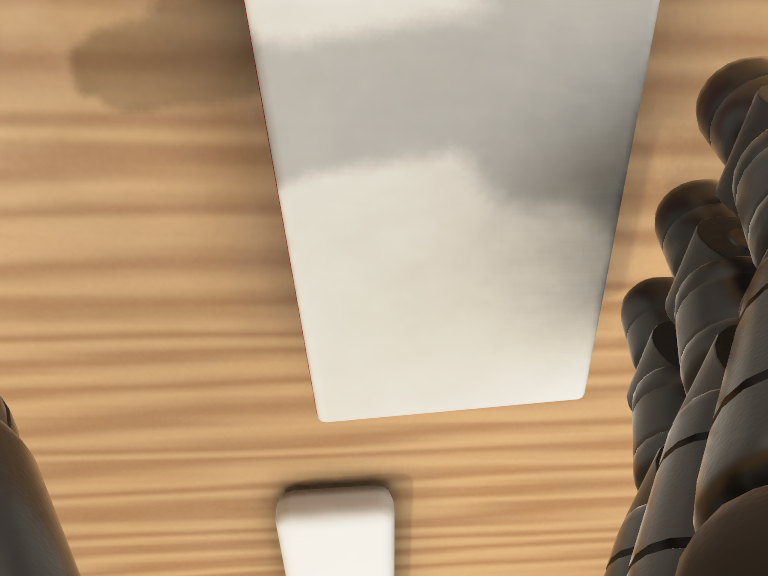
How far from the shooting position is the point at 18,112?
190 millimetres

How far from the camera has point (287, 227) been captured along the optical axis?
0.553 ft

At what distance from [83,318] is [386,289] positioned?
12.4 cm

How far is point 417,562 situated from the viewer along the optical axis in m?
0.35

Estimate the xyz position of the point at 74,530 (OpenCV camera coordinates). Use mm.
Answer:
(-150, 118, 315)

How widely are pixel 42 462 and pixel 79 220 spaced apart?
13.1 cm

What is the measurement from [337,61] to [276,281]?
0.348 ft

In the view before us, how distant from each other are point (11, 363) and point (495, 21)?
21.7 cm

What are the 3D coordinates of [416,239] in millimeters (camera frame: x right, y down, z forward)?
(9, -13, 173)

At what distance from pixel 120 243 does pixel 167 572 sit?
0.21 metres

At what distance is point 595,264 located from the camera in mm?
182

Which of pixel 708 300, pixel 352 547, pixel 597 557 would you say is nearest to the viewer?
pixel 708 300

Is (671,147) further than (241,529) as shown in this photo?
No

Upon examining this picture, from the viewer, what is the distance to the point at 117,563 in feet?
1.10

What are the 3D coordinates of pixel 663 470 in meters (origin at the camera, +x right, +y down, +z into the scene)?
(0.042, 0.027, 0.097)

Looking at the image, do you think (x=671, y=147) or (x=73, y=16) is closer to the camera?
(x=73, y=16)

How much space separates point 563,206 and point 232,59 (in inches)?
4.00

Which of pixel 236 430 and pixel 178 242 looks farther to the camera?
pixel 236 430

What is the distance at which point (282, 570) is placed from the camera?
1.149 feet

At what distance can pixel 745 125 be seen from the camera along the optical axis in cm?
12.4

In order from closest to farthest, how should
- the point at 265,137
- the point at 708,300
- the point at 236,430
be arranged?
the point at 708,300, the point at 265,137, the point at 236,430

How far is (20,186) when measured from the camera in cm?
20.4

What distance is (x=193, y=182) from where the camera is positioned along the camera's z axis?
0.21 metres
